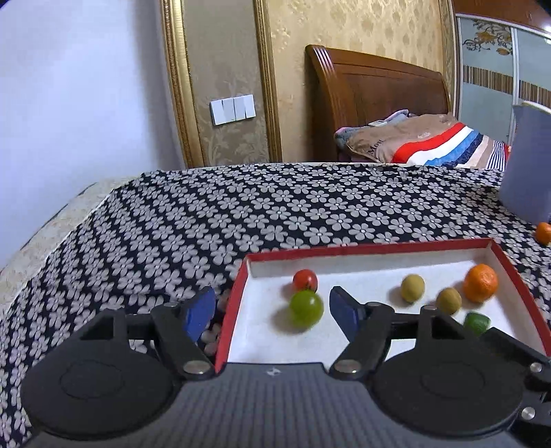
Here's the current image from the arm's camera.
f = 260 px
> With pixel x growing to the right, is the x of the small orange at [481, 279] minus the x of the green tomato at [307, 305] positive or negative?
Positive
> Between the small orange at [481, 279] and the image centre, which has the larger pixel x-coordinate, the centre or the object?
The object
